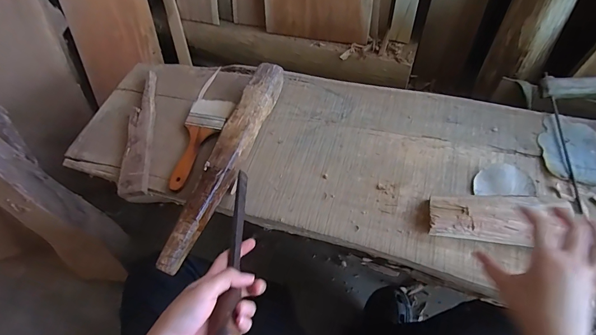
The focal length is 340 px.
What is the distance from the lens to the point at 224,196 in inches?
20.87

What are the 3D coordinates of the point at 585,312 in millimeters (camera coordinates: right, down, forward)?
(274, 138, 324)

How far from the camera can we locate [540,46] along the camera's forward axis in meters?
0.65

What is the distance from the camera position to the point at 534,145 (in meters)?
0.53

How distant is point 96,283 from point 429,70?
917 mm

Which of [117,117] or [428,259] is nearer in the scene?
[428,259]

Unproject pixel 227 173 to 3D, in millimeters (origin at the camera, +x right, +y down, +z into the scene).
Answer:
(-108, 9, 517)

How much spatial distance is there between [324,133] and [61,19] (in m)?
0.69

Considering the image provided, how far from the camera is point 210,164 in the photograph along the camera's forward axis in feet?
1.69

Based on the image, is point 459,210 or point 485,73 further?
point 485,73

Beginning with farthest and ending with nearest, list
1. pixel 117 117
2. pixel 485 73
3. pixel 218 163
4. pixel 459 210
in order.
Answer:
pixel 485 73, pixel 117 117, pixel 218 163, pixel 459 210

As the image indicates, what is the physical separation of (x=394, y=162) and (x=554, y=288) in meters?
0.27

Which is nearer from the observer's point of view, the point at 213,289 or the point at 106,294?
the point at 213,289

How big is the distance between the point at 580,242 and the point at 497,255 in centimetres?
12.3

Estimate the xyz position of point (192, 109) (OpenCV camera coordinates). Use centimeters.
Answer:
(-18.9, -10.4, 60.9)

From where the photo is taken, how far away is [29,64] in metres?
0.68

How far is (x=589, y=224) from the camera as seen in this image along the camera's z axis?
1.149 ft

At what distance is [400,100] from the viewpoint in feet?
1.97

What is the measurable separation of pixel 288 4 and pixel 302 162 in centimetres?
43.4

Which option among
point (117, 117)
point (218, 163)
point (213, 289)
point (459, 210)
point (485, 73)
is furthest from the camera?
point (485, 73)

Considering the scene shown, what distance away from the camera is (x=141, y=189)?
533mm

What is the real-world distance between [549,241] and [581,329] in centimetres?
8.1

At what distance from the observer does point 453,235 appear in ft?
1.50
